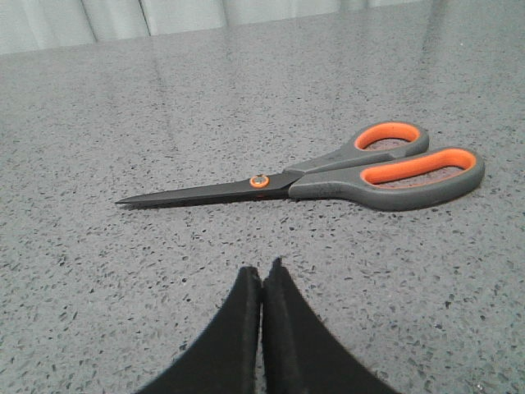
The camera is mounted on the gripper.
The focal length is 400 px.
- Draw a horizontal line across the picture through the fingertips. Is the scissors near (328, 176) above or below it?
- above
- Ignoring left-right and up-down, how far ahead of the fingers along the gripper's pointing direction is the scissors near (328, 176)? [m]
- 0.109 meters
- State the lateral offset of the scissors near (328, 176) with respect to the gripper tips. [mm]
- 37 millimeters to the right
